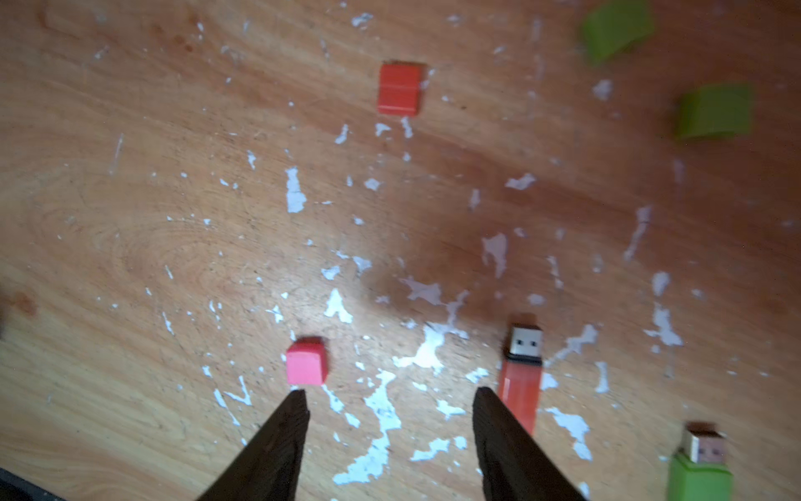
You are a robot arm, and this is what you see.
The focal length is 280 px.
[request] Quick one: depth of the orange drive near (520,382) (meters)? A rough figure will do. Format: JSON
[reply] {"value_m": 0.13}
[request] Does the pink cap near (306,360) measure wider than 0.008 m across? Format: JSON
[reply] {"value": true}
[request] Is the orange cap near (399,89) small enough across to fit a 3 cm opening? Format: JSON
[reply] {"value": true}
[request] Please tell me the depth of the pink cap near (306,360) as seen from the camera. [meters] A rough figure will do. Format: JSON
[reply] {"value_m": 0.14}
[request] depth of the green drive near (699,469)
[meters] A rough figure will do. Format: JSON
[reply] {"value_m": 0.13}
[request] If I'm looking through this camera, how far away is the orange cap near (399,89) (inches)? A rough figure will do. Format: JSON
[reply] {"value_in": 5}
